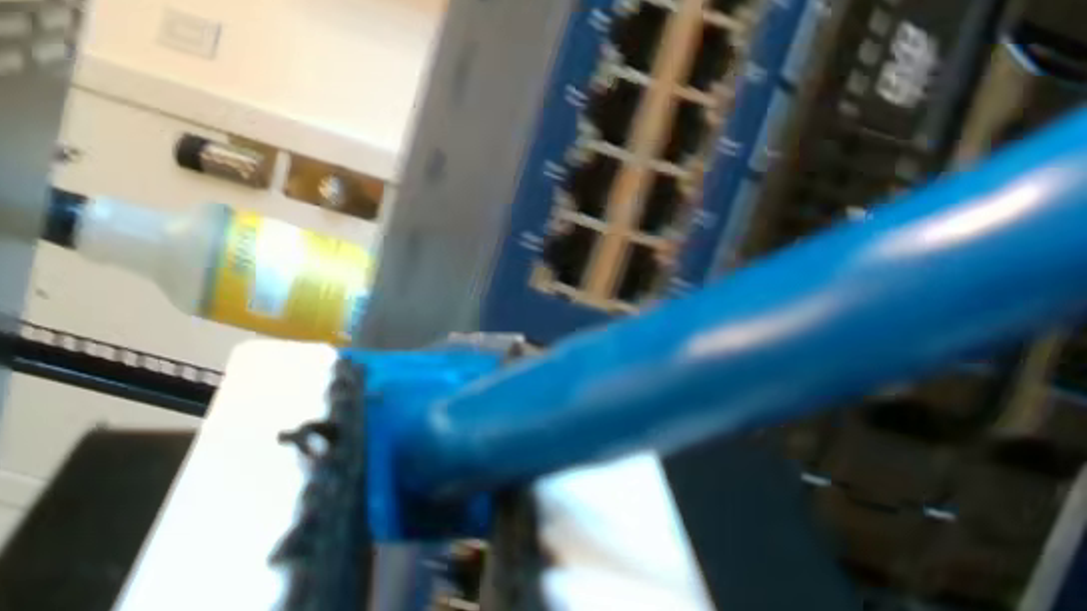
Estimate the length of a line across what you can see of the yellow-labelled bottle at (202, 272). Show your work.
Actual size ~ 6.8 cm
Endpoints: (191, 315), (222, 203)
Size in pixels = sqrt((222 - 191)**2 + (315 - 203)**2) = 116 px
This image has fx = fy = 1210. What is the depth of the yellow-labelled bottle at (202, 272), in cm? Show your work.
Distance from the camera = focal length * actual size / size in pixels = 1210 * 6.8 / 116 = 70.9 cm
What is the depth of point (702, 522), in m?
0.082
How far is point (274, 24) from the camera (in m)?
2.566
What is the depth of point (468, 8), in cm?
36.8
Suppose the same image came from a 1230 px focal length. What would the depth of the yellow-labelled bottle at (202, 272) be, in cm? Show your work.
Distance from the camera = focal length * actual size / size in pixels = 1230 * 6.8 / 116 = 72.1 cm
